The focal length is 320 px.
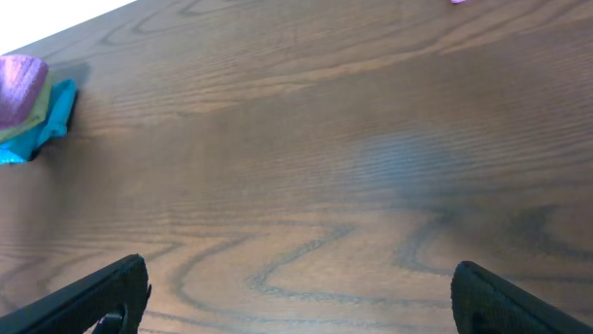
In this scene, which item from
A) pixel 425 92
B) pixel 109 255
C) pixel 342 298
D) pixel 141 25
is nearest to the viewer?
pixel 342 298

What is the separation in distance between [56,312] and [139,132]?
1.459 feet

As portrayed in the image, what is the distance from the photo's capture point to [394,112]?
0.331 m

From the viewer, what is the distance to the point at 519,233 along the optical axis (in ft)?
0.808

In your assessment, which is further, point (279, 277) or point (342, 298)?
point (279, 277)

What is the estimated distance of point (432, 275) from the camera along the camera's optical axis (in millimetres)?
255

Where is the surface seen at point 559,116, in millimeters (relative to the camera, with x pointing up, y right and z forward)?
(44, 231, 273)

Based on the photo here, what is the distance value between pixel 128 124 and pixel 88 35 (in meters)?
0.334

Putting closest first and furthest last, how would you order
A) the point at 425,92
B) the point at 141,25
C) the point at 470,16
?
1. the point at 425,92
2. the point at 470,16
3. the point at 141,25

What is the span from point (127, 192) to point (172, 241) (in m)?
0.114

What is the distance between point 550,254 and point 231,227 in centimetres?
28.2

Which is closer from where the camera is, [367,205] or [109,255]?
[367,205]

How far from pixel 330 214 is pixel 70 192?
15.59 inches

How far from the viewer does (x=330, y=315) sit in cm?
26.8

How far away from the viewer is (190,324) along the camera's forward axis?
0.308 metres

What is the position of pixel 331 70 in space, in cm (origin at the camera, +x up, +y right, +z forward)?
(11.8, 4.3, 38.6)

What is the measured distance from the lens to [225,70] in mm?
455

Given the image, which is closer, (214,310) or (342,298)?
(342,298)

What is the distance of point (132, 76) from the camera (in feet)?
1.750

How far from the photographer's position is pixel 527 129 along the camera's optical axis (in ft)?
0.909

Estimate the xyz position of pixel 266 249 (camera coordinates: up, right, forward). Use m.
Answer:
(-0.082, -0.030, 0.315)

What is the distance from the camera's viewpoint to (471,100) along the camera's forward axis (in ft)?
1.007

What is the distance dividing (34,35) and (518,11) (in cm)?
97.2
